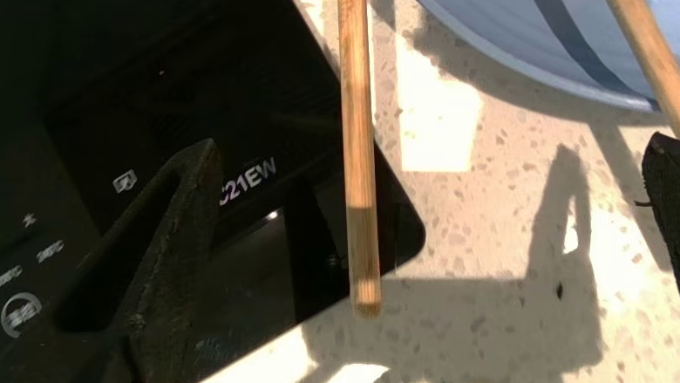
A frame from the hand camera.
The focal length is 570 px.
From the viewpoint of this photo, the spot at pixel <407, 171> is 6.5 inches away.
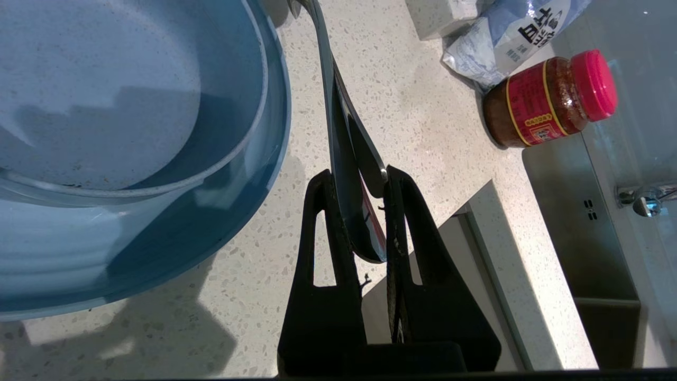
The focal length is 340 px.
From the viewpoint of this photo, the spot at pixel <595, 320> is 29.2 inches away.
